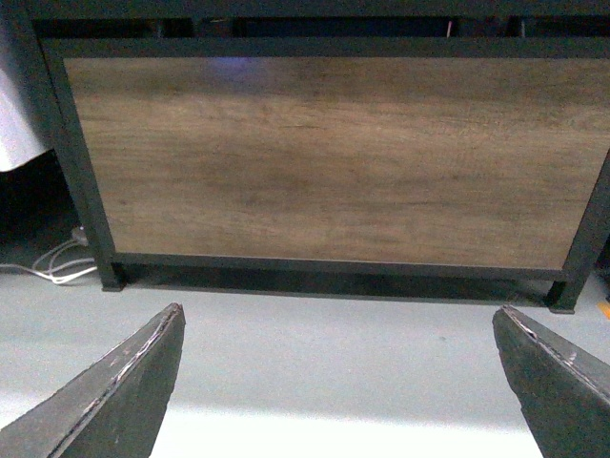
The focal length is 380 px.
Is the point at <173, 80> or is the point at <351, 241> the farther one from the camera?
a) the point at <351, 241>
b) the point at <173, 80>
a)
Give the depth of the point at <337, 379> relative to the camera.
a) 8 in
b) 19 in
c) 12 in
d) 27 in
d)
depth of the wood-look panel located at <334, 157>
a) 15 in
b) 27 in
b)
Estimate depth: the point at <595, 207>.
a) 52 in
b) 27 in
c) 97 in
b)
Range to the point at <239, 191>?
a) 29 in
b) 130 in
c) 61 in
a)
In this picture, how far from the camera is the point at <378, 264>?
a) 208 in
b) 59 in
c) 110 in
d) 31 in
d)
